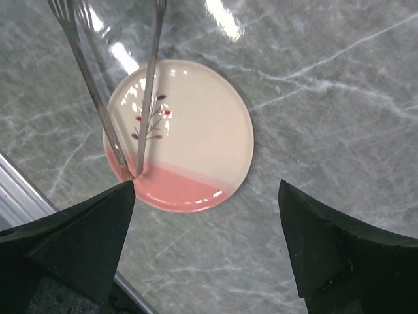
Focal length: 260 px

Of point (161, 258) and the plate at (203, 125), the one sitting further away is point (161, 258).
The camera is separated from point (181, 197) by 37.4 centimeters.
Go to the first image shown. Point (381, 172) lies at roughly 33.3 centimeters from the camera.
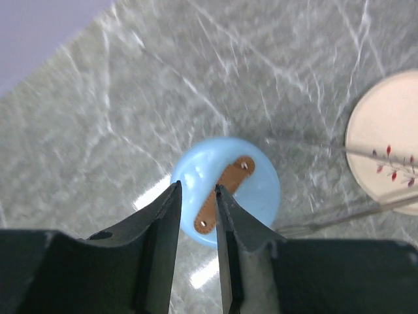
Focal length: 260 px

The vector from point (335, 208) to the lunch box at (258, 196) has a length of 22.1 centimeters.
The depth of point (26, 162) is 41.2 centimeters.
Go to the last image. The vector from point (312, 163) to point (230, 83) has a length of 17.7 centimeters.
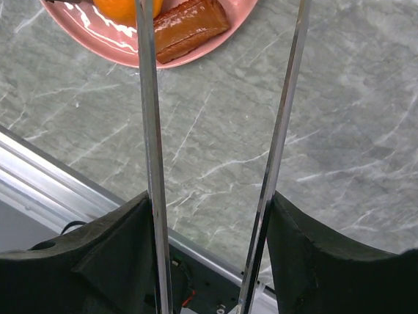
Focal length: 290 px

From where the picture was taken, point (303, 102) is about 26.5 centimeters away.
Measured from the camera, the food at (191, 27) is 23.2 centimeters away.
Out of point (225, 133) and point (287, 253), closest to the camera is point (287, 253).
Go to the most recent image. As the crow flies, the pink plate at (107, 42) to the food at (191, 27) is 8.2 centimeters.
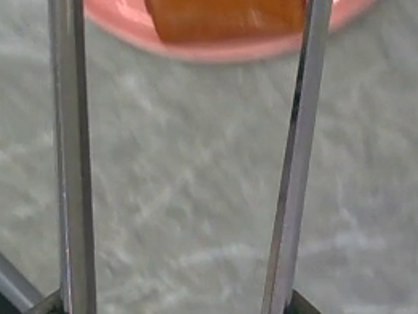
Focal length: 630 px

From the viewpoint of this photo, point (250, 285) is 36.3 centimeters away.
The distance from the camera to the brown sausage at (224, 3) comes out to 29.6 centimeters.
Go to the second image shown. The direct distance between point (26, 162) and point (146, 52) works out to 26.4 centimeters.
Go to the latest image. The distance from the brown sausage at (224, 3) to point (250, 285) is 16.0 centimeters.
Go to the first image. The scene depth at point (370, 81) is 30.5 centimeters.
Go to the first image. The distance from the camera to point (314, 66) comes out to 31.0 centimeters.
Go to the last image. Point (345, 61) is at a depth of 32.0 centimeters.
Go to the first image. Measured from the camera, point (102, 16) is 32.8 centimeters away.
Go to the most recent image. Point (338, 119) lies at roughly 32.9 centimeters from the camera.
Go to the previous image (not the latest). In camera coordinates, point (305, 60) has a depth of 25.0 centimeters.
